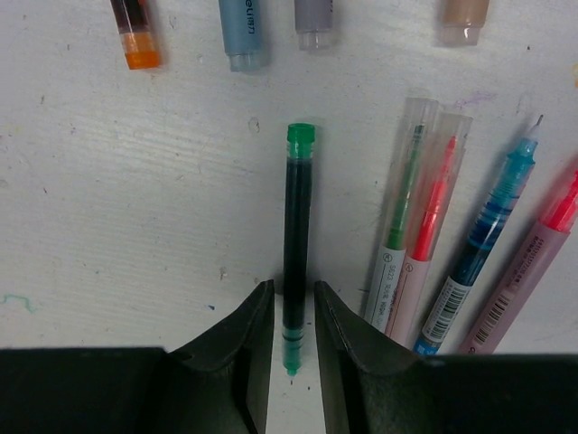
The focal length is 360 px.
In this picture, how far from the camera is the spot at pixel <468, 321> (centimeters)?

15 centimeters from the camera.

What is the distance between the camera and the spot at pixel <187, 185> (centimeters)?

14 centimeters.

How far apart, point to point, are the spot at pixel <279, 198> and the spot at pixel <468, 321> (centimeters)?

approx 10 centimeters

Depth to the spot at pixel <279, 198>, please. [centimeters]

About 14 centimeters from the camera.

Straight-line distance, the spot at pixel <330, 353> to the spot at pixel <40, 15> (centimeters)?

Looks like 14 centimeters.

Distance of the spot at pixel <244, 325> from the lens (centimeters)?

Its depth is about 10 centimeters.

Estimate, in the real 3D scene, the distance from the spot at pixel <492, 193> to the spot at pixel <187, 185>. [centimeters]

Roughly 11 centimeters.

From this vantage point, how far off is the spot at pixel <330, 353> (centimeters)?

Roughly 9 centimeters from the viewpoint.

